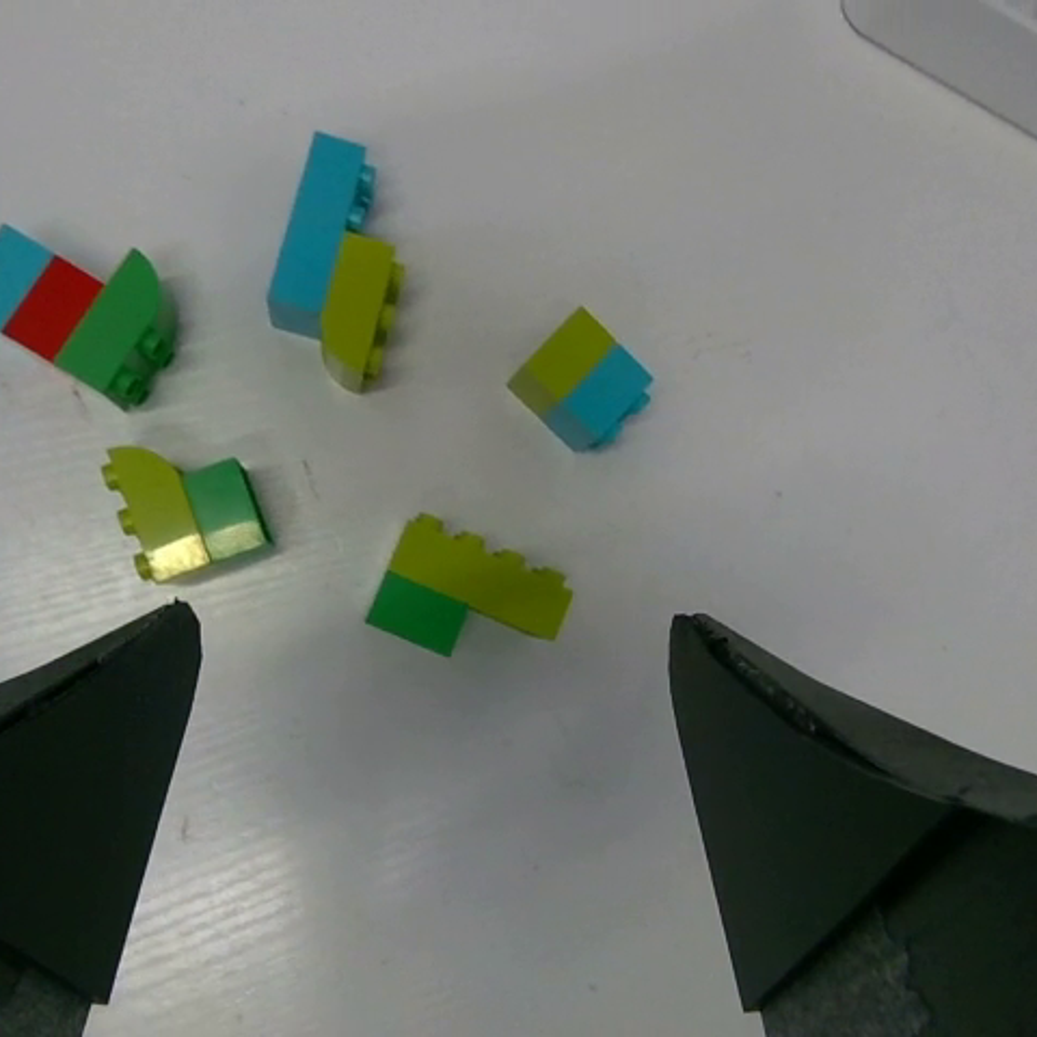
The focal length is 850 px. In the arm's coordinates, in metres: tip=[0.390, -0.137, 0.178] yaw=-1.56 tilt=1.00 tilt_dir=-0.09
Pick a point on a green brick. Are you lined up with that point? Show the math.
Green brick: at (422, 616)
Spot straight below the gripper: (388, 621)
Error right in the image ≈ 0.012 m
Error up in the image ≈ 0.001 m
Image right, in the arm's axes = (cos(yaw), sin(yaw)) = (cos(-1.56), sin(-1.56)) = (0.011, -1.000)
Image up, in the arm's axes = (-sin(yaw), cos(yaw)) = (1.000, 0.011)
Move = error right · image right + error up · image up = 0.012 · (0.011, -1.000) + 0.001 · (1.000, 0.011) = (0.001, -0.012) m
New position = tip + move = (0.390, -0.137) + (0.001, -0.012) = (0.391, -0.149) m
Distance to move = √(0.001² + (-0.012)²) = 0.012 m
Lined up (within 0.02 m)? 0.012 < 0.02, so yes
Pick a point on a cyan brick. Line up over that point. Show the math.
Cyan brick: at (335, 189)
Spot straight below the gripper: (388, 621)
Error right in the image ≈ -0.022 m
Error up in the image ≈ 0.148 m
Image right, in the arm's axes = (cos(yaw), sin(yaw)) = (cos(-1.56), sin(-1.56)) = (0.011, -1.000)
Image up, in the arm's axes = (-sin(yaw), cos(yaw)) = (1.000, 0.011)
Move = error right · image right + error up · image up = -0.022 · (0.011, -1.000) + 0.148 · (1.000, 0.011) = (0.148, 0.024) m
New position = tip + move = (0.390, -0.137) + (0.148, 0.024) = (0.538, -0.113) m
Distance to move = √(0.148² + 0.024²) = 0.150 m
Already lined up (within 0.02 m)? 0.150 ≥ 0.02, so no
